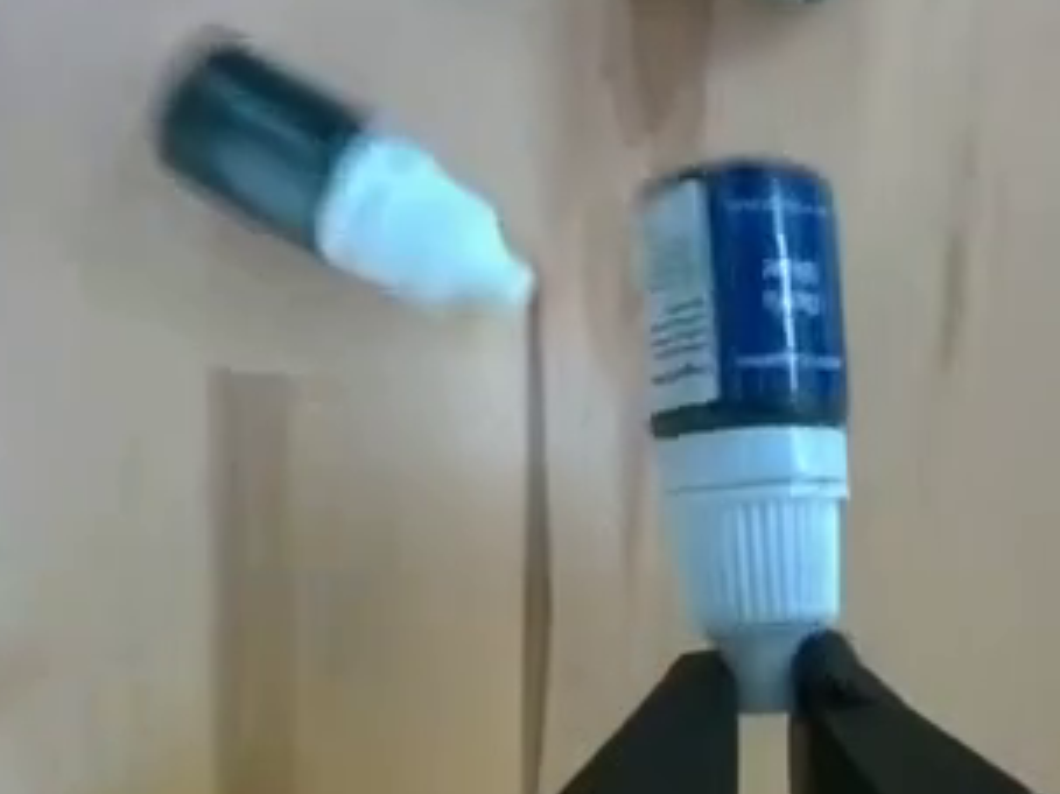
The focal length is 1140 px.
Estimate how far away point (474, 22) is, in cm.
14.9
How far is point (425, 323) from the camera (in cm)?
15.3
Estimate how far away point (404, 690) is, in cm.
15.9
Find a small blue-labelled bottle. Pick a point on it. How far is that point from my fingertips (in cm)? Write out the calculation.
Where the fingertips would meet: at (783, 716), depth ~ 10.9 cm
Small blue-labelled bottle: at (736, 218), depth ~ 11.0 cm
Forward = object depth - fingertip depth = 11.0 - 10.9 = 0.1 cm
Right of the fingertips ~ -0.4 cm
Down from the fingertips ~ -4.8 cm
Straight-line distance = sqrt(forward**2 + right**2 + down**2) = sqrt(0.1**2 + (-0.4)**2 + (-4.8)**2) = 4.8 cm
